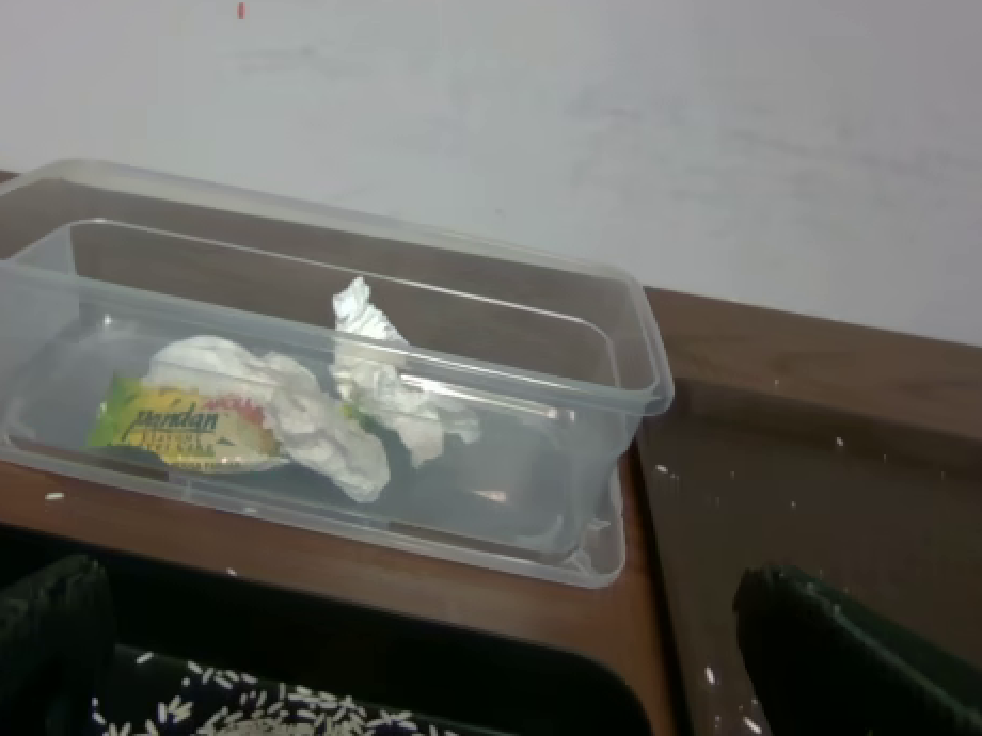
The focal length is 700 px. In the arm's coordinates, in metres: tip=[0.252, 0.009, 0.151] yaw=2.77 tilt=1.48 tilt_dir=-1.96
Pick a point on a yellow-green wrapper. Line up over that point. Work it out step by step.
Yellow-green wrapper: at (176, 421)
Going straight down, the gripper lands: below the image
Error right in the image ≈ -0.093 m
Error up in the image ≈ 0.185 m
Image right, in the arm's axes = (cos(yaw), sin(yaw)) = (cos(2.77), sin(2.77)) = (-0.932, 0.363)
Image up, in the arm's axes = (-sin(yaw), cos(yaw)) = (-0.363, -0.932)
Move = error right × image right + error up × image up = -0.093 × (-0.932, 0.363) + 0.185 × (-0.363, -0.932) = (0.020, -0.206) m
New position = tip + move = (0.252, 0.009) + (0.020, -0.206) = (0.272, -0.197) m
Length of the move = √(0.020² + (-0.206)²) = 0.207 m
Already lined up (within 0.02 m)? 0.207 ≥ 0.02, so no
